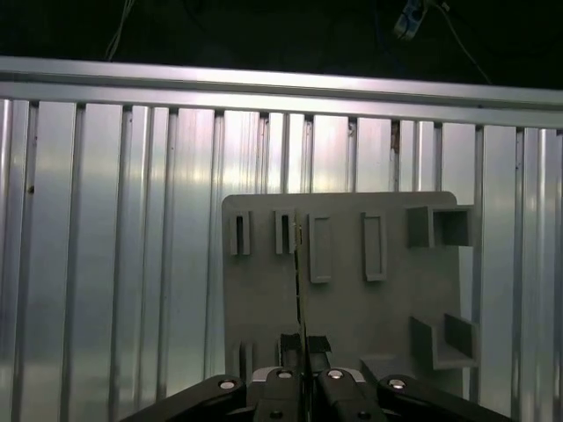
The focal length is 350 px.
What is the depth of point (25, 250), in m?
0.293
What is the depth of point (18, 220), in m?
0.294
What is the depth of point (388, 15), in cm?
113.8
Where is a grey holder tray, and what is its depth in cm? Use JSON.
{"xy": [380, 255], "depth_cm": 29.0}
